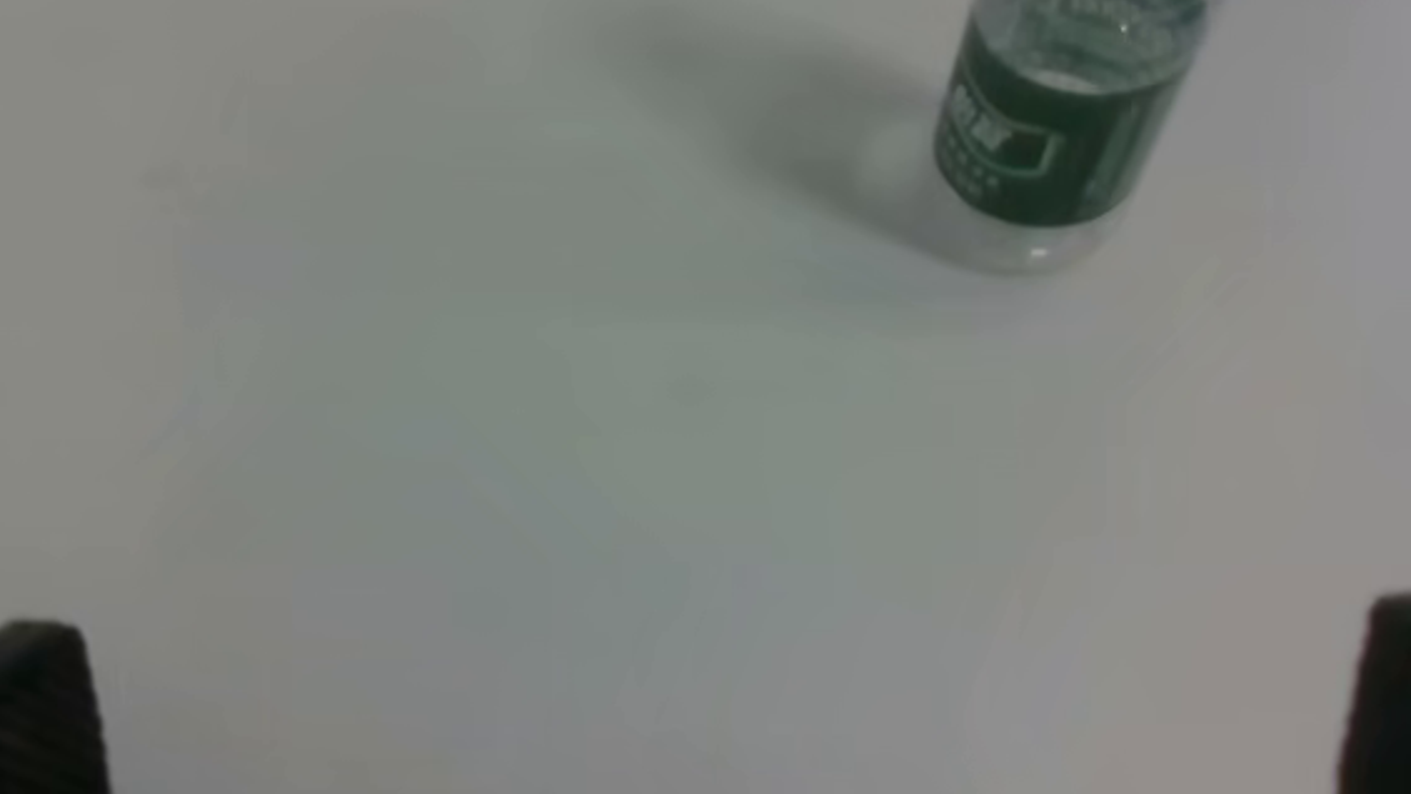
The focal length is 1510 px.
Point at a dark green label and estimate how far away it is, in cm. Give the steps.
Location: (1087, 28)
Opposite edges: (965, 44), (1167, 111)
Span in the image = √((1167 - 965)² + (111 - 44)²) = 213 px
Physical span ≈ 5.0 cm
Depth = focal length × physical span / span in the image = 1510 × 5.0 / 213 = 35.4 cm
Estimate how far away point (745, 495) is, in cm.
37.7
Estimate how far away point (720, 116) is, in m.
0.456
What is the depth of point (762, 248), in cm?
42.6
